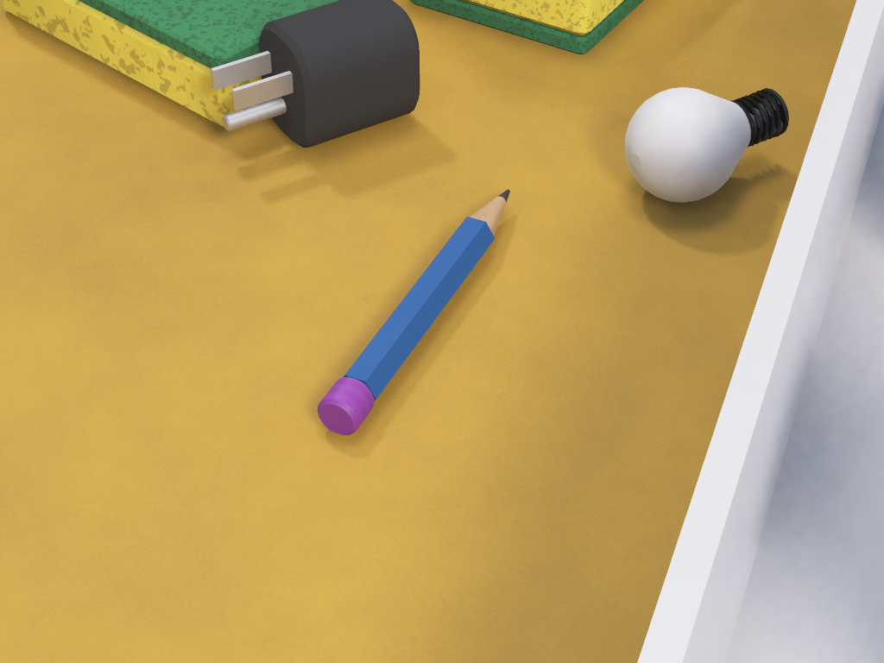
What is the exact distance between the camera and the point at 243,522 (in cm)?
40.8

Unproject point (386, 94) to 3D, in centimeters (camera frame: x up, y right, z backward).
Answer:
(6.7, -1.6, -52.0)

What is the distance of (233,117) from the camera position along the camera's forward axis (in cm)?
51.2

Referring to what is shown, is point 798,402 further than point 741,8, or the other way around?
point 741,8

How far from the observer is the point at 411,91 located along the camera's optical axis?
20.64 inches

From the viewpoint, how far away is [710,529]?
0.302m

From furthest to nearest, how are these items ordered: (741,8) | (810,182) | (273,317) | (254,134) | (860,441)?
1. (741,8)
2. (254,134)
3. (273,317)
4. (860,441)
5. (810,182)

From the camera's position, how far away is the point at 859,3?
0.438 metres

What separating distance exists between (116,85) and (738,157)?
189 mm

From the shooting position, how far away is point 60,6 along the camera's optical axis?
1.833ft

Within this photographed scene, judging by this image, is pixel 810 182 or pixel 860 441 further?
pixel 860 441

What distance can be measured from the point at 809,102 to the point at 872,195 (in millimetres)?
53

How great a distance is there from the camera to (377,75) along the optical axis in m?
0.514

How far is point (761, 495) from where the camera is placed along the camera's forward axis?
0.376 m

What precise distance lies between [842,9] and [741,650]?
278 millimetres

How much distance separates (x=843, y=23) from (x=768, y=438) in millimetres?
256

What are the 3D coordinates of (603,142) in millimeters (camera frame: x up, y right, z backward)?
(54, 46, -527)
